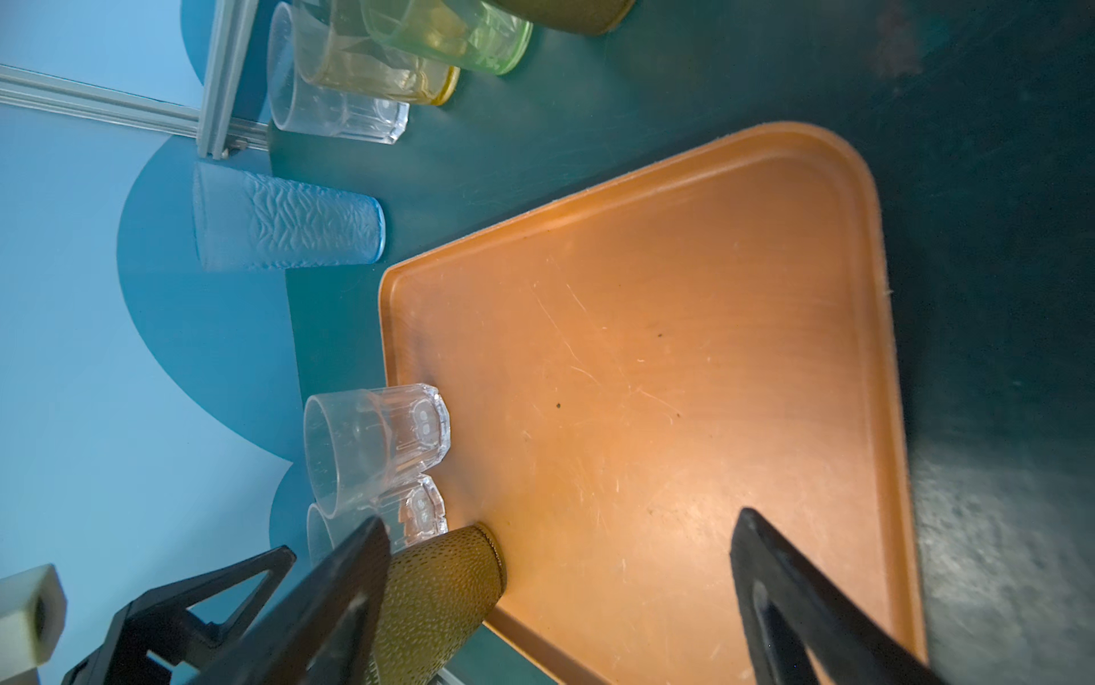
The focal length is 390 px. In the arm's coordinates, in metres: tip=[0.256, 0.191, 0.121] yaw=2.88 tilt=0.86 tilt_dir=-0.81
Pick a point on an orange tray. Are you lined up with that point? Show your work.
Orange tray: pixel (648, 338)
Going straight down, the gripper lands at: (714, 423)
Gap right in the picture ≈ -0.033 m
Gap up in the picture ≈ 0.033 m
Picture right, in the arm's axes = (cos(yaw), sin(yaw)) = (cos(2.88), sin(2.88)) = (-0.966, 0.259)
Picture up, in the arm's axes = (-sin(yaw), cos(yaw)) = (-0.259, -0.966)
Move = gap right · picture right + gap up · picture up = -0.033 · (-0.966, 0.259) + 0.033 · (-0.259, -0.966) = (0.023, -0.040) m
Goal = tip + move = (0.256, 0.191) + (0.023, -0.040) = (0.279, 0.151) m
Length of the move = √(0.023² + (-0.040)²) = 0.046 m
Lined up (within 0.02 m)? 0.046 ≥ 0.02, so no
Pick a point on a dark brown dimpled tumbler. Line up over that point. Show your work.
Dark brown dimpled tumbler: pixel (446, 579)
Going straight down, the gripper lands at: (714, 423)
Gap right in the picture ≈ -0.154 m
Gap up in the picture ≈ -0.123 m
Picture right, in the arm's axes = (cos(yaw), sin(yaw)) = (cos(2.88), sin(2.88)) = (-0.966, 0.259)
Picture up, in the arm's axes = (-sin(yaw), cos(yaw)) = (-0.259, -0.966)
Move = gap right · picture right + gap up · picture up = -0.154 · (-0.966, 0.259) + (-0.123) · (-0.259, -0.966) = (0.181, 0.079) m
Goal = tip + move = (0.256, 0.191) + (0.181, 0.079) = (0.437, 0.270) m
Length of the move = √(0.181² + 0.079²) = 0.197 m
Lined up before moving (within 0.02 m)? 0.197 ≥ 0.02, so no
